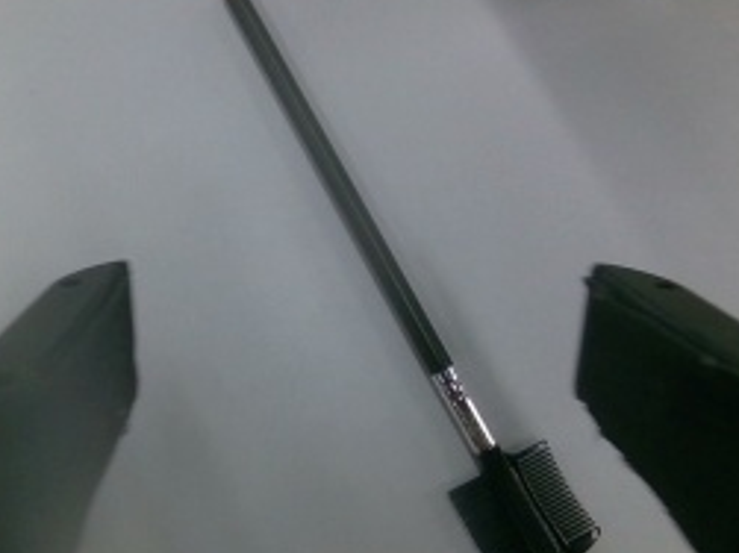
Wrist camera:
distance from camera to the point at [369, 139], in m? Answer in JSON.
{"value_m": 0.161}

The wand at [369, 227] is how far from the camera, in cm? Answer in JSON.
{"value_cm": 15.7}

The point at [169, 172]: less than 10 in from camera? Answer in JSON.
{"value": true}

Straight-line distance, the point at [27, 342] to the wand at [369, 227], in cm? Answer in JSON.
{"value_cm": 9.9}

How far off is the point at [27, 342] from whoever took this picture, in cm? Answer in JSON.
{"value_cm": 6.8}

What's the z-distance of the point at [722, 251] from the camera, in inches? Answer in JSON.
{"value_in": 6.3}

